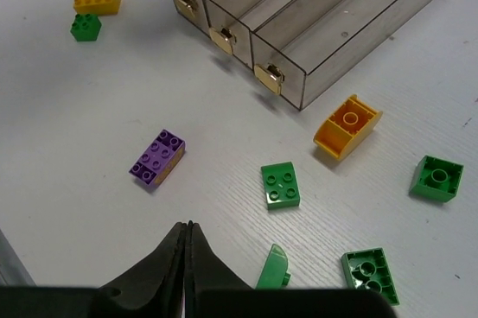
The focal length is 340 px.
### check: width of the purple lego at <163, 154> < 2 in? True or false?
true

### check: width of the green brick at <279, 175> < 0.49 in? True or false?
false

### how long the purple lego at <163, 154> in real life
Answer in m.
0.062 m

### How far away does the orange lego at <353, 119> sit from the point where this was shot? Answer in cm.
32.1 cm

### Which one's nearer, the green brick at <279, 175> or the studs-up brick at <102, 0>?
the green brick

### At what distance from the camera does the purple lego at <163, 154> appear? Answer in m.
0.370 m

